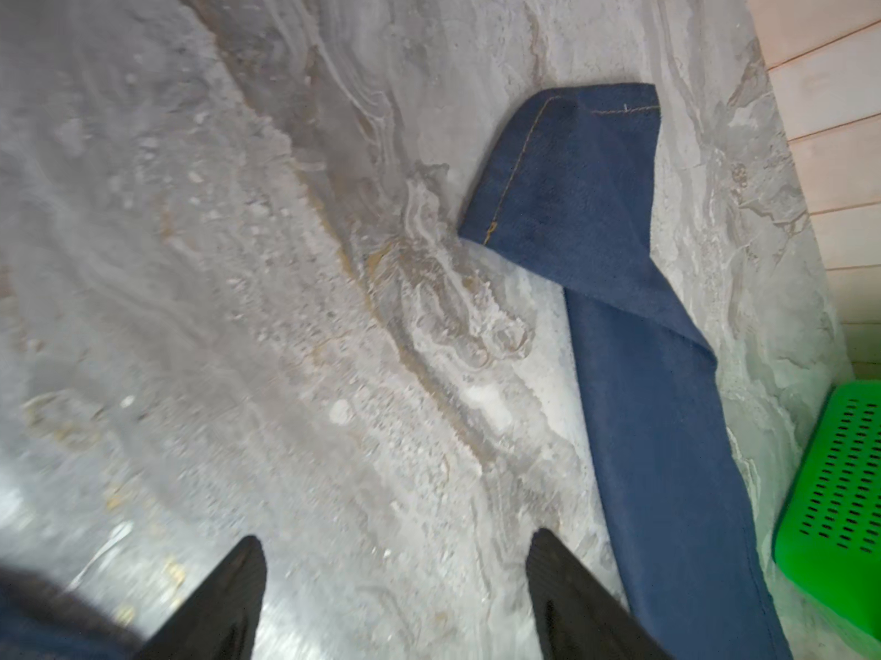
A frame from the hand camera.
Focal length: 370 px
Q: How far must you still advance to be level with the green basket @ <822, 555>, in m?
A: 0.139 meters
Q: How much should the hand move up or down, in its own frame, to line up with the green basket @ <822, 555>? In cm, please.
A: down by 20.6 centimeters
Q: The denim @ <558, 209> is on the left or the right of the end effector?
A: right
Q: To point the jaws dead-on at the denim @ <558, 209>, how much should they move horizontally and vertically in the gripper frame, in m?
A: right by 0.085 meters, up by 0.059 meters
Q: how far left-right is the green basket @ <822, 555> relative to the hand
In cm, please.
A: right by 36.7 centimeters
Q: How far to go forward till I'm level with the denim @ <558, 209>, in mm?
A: 134 millimeters
